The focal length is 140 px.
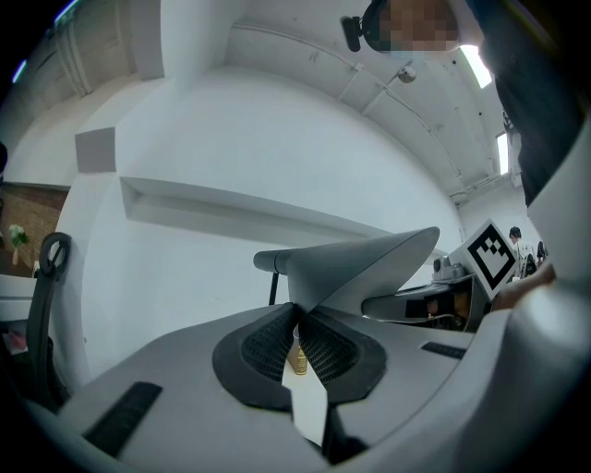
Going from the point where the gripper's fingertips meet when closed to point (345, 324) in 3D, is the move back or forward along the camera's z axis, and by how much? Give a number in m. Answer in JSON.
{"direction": "back", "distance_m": 0.037}

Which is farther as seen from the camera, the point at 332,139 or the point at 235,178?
the point at 332,139

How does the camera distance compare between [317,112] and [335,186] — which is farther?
[317,112]

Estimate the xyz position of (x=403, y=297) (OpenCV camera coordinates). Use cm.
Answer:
(10.7, 6.2, 11.4)

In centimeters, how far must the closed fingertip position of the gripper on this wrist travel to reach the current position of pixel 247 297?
57.5

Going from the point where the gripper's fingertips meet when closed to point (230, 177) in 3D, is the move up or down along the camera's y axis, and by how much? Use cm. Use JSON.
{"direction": "up", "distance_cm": 30.3}

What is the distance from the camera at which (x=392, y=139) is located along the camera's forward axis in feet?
4.820

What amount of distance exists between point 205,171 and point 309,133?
70.0cm

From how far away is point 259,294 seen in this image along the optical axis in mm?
609

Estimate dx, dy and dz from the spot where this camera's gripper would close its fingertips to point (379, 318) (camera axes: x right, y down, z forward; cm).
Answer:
(8.4, 3.7, 1.7)

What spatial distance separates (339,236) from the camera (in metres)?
0.874

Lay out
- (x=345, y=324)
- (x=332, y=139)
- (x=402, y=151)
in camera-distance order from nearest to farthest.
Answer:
1. (x=345, y=324)
2. (x=332, y=139)
3. (x=402, y=151)

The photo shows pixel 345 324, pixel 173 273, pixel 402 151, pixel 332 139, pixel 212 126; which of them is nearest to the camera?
pixel 345 324

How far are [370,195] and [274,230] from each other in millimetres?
674

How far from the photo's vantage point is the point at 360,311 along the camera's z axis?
151mm

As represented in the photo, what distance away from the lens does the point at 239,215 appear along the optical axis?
67.2 centimetres

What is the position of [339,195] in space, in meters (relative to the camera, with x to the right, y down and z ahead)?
(0.236, -0.226, 0.738)

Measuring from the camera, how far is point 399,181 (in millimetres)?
1122

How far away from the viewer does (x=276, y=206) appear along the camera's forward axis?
635mm

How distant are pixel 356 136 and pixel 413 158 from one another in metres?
1.432

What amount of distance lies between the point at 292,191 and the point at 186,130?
65.7 cm

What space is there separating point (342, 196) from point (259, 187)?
45.1 centimetres

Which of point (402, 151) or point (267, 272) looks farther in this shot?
point (402, 151)

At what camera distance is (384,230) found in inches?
32.34

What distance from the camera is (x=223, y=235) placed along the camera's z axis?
61.9 cm

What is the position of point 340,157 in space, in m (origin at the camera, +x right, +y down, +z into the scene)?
(0.293, -0.532, 0.847)

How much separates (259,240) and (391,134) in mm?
2300
